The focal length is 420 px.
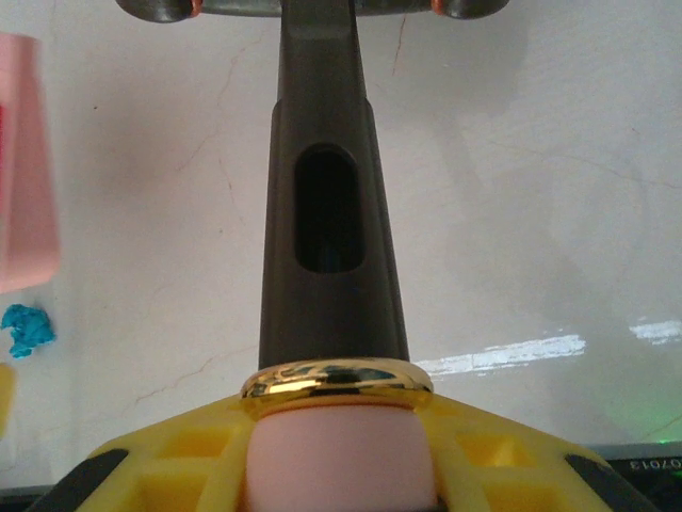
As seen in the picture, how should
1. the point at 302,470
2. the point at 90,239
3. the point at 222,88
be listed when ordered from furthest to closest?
the point at 90,239, the point at 222,88, the point at 302,470

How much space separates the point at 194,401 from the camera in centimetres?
31.2

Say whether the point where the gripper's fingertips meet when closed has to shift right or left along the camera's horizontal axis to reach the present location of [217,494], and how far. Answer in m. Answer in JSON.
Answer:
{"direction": "left", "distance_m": 0.017}

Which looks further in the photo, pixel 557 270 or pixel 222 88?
pixel 222 88

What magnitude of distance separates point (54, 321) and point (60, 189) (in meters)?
0.12

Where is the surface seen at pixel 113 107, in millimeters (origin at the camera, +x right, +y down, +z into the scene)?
(-162, -107, 298)

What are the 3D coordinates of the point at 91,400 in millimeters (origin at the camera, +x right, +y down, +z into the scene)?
(-214, 125, 358)

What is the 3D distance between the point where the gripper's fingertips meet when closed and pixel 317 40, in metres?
0.09

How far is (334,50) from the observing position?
10.4cm

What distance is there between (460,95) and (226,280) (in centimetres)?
18.3

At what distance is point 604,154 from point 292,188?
0.570 feet

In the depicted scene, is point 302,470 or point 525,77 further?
point 525,77

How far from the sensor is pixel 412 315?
23.7 centimetres

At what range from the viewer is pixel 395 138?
22.5 cm

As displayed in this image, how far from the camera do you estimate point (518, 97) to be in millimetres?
200

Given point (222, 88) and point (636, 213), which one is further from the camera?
point (222, 88)

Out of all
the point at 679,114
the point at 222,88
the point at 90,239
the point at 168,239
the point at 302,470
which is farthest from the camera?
the point at 90,239

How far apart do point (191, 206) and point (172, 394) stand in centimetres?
14.6

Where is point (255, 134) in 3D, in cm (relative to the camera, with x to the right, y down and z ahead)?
(-5.2, -7.4, 25.7)

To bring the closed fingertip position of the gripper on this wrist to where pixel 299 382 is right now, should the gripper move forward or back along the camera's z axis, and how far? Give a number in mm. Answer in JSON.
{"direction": "back", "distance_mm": 35}

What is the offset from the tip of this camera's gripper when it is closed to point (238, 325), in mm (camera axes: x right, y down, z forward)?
(-70, 14, 191)

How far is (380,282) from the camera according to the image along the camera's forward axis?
0.07 meters

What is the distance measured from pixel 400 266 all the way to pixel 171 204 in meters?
0.17

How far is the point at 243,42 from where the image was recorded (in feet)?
0.82

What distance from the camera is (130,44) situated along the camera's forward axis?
11.19 inches

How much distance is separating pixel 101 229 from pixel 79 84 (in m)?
0.11

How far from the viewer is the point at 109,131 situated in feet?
0.99
